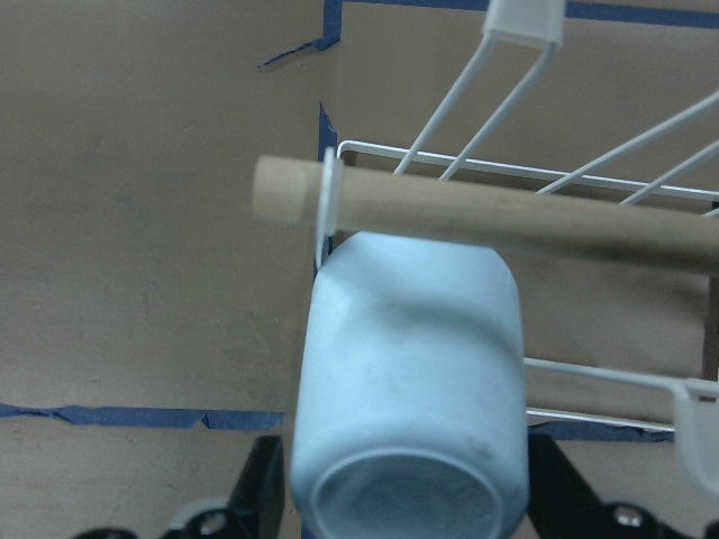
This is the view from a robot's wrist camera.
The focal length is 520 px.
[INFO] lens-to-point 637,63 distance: 11.7 in
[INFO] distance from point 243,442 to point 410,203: 8.2 in
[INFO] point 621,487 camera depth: 11.0 in
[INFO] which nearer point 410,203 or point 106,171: point 410,203
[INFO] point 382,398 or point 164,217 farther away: point 164,217
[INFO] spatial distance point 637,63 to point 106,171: 12.0 in
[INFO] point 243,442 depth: 10.7 in
